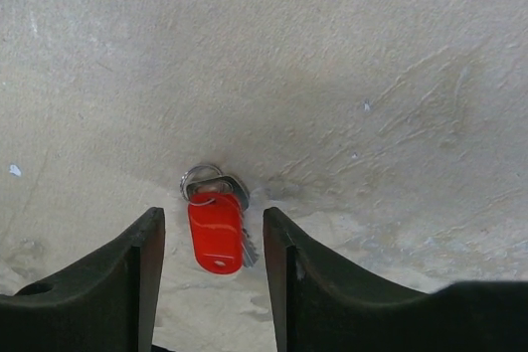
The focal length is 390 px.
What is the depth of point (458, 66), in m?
0.123
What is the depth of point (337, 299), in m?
0.062
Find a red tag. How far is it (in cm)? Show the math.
Position in the image: (215, 221)
Opposite edges: (191, 233), (242, 233)
Size in pixels = 242 - 191 = 51 px
Physical size: about 2.2 cm
Distance = focal length * physical size / size in pixels = 390 * 2.2 / 51 = 16.8 cm
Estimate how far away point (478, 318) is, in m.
0.033
